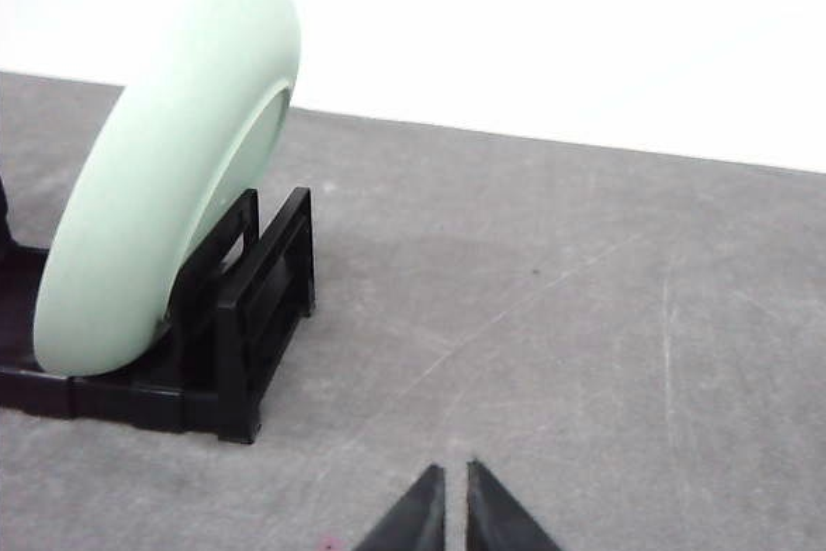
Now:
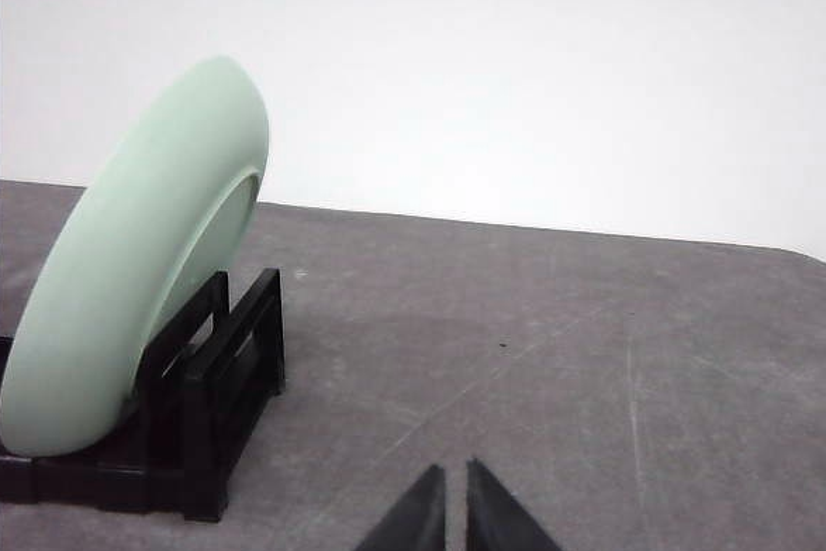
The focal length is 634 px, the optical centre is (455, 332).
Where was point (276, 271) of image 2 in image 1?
[307, 190]
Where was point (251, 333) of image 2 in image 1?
[282, 255]
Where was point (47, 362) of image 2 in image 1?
[79, 289]
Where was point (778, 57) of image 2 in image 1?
out of view
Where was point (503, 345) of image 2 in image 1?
[536, 272]
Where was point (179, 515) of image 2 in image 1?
[213, 435]
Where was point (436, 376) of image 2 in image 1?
[467, 303]
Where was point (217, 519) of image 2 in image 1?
[250, 441]
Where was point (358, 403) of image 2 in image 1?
[387, 328]
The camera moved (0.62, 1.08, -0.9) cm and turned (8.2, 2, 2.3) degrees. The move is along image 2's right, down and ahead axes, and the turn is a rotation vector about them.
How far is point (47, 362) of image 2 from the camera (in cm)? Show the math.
Match in image 1: (79, 289)
Lens distortion: small
With the camera's turn undone = (79, 289) rotated by (-8.2, -2, -2.3) degrees = (48, 396)
Parallax in y = 396 - 362 = 34 px
Pixels from centre = 396 - 332 = 64 px
Depth = (focal length * move down - pixels from centre * move ahead) / parallax = (634 * 1.08 - 64 * (-0.9)) / 34 = (684.72 - (-57.6)) / 34 = 742.32 / 34 = 21.8 cm
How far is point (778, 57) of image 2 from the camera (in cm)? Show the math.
Match in image 1: out of view, so can't triangulate
Depth ≈ 65.1 cm
